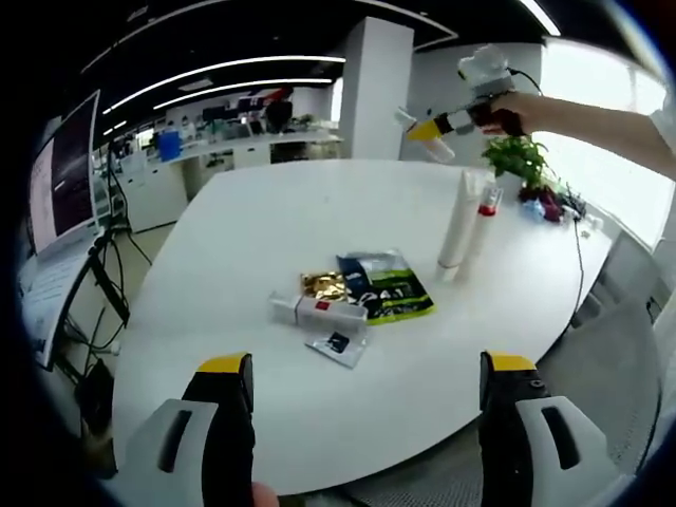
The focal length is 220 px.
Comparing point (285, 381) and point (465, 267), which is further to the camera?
point (465, 267)

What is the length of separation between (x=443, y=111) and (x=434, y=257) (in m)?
3.067

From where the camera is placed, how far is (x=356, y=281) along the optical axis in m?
0.335

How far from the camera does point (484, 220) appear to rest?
30.1 centimetres

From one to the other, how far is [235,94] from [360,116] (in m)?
3.597

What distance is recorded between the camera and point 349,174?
844mm

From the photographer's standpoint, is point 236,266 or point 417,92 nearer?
point 236,266

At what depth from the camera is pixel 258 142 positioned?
2005 mm

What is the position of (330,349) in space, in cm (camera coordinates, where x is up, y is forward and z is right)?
(-10.1, 23.8, -3.4)

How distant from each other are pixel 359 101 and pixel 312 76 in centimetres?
378.9

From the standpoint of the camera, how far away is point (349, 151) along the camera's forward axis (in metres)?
2.682

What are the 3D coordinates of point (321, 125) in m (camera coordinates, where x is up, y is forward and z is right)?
(3.067, 4.360, -0.872)

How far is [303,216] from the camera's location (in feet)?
1.672

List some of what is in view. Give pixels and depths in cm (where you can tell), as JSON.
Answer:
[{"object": "green sachet", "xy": [389, 287], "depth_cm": 32.8}, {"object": "potted plant", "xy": [517, 160], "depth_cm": 71.8}, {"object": "gold packet", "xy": [323, 284], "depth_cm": 32.6}, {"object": "clear flat packet", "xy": [337, 346]}, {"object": "small white box", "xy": [321, 311], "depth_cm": 24.9}, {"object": "white table", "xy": [263, 217], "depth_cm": 49.6}]

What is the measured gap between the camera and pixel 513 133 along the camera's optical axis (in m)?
0.236

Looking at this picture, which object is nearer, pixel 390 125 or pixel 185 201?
pixel 185 201

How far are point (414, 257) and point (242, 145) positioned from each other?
233.4 centimetres

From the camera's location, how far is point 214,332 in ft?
0.764
